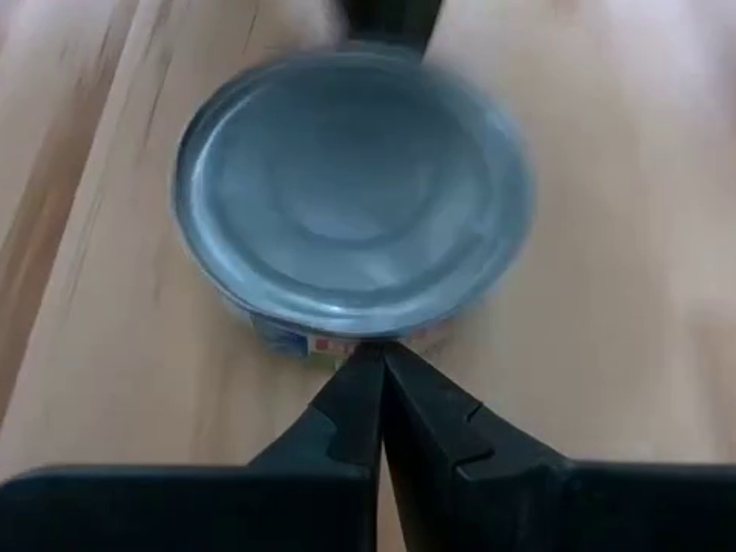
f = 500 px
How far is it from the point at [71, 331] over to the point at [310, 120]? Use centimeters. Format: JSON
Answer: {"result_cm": 8.7}
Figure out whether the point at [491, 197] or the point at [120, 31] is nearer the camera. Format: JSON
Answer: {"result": "point at [491, 197]"}
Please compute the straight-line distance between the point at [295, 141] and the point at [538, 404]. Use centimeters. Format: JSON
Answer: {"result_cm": 9.5}
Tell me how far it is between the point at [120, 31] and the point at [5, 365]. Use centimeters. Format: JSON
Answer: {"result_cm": 12.8}
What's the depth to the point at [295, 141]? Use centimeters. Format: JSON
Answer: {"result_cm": 13.4}
